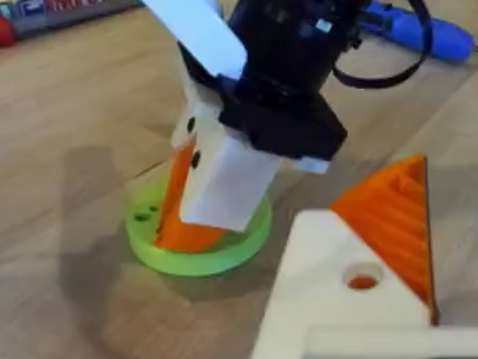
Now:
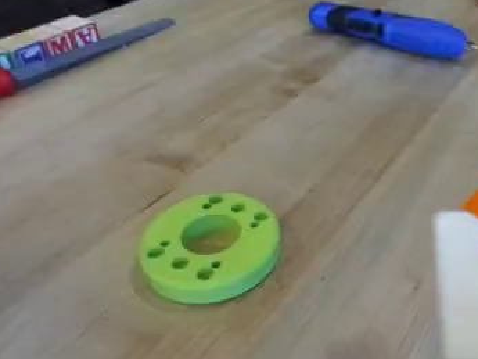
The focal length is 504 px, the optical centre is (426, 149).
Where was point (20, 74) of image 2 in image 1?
[20, 25]
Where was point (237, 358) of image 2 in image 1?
[221, 334]
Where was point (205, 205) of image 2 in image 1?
hidden
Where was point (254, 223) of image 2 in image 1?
hidden
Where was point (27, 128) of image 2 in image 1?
[22, 81]
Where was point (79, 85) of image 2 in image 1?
[80, 44]
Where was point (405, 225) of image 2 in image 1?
hidden
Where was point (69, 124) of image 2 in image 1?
[67, 81]
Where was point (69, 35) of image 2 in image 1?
out of view
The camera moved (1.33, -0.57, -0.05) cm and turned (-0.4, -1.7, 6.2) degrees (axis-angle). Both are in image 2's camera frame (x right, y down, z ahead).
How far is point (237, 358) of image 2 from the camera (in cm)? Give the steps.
Match in image 1: (221, 334)
Lens distortion: small
Without the rotation = (221, 334) rotated by (0.4, 1.7, -6.2) degrees = (259, 348)
Disparity in x = 259 - 237 = 22 px
Pixels from centre = 259 - 426 = -167 px
Depth = (focal length * move right - pixels from centre * move ahead) / disparity = (504 * 1.33 - (-167) * (-0.05)) / 22 = (670.32 - 8.35) / 22 = 661.97 / 22 = 30.1 cm
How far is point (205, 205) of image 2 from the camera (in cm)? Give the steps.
Match in image 1: hidden, so can't triangulate
Depth ~ 36.4 cm
